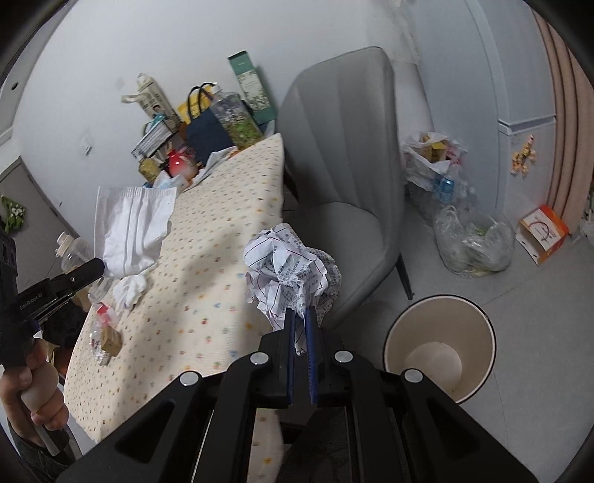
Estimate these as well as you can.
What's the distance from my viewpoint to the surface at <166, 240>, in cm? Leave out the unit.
43.6
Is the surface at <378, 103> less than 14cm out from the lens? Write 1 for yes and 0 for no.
0
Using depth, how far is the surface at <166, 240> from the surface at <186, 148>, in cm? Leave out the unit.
70.5
